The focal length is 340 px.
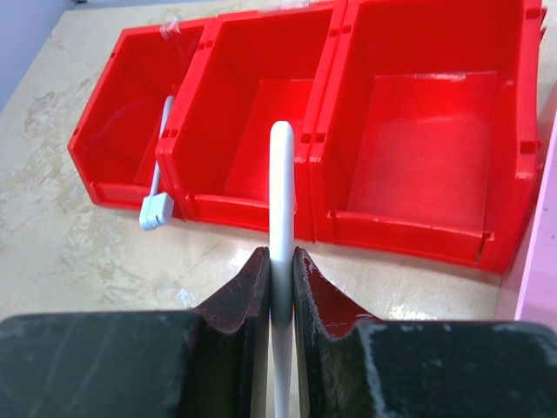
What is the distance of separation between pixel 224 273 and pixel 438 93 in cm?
23.7

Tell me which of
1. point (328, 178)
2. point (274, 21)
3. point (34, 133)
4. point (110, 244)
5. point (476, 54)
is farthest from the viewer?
point (34, 133)

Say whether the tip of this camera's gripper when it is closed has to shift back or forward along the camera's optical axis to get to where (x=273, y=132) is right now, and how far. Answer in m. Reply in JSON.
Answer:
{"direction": "back", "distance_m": 0.026}

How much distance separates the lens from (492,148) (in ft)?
0.813

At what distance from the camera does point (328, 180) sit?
0.747 ft

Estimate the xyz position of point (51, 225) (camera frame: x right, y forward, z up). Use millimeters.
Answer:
(-281, 408, -14)

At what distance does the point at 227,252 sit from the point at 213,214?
1.69 inches

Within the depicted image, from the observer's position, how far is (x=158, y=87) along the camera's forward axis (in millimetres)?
388

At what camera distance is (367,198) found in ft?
0.899

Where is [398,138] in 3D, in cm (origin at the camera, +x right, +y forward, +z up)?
(9.3, 28.3, 6.3)

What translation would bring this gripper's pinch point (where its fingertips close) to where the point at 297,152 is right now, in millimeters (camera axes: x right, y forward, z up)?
(9, 72, 57)

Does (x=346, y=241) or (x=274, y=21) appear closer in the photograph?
(x=346, y=241)

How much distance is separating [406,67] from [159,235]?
0.277 m

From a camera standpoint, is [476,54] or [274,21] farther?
[274,21]

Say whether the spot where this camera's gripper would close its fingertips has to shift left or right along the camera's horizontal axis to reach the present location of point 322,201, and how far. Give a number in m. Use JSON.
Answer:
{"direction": "right", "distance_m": 0.026}

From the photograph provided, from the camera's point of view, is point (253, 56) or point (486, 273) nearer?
point (486, 273)

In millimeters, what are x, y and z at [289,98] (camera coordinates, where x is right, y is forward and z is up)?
(4, 338, 114)

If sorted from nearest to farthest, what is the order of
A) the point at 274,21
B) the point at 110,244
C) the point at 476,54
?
the point at 476,54 < the point at 274,21 < the point at 110,244

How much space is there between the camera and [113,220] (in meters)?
0.373

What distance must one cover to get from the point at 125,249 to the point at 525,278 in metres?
0.338

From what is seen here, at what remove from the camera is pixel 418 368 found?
3.1 cm

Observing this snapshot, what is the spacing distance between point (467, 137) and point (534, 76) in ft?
0.263

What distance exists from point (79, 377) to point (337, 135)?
21.8cm

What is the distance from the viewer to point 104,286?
1.133ft

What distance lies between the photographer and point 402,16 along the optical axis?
249 mm

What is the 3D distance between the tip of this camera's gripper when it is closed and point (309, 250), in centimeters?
13.2

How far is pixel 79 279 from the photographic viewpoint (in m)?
0.361
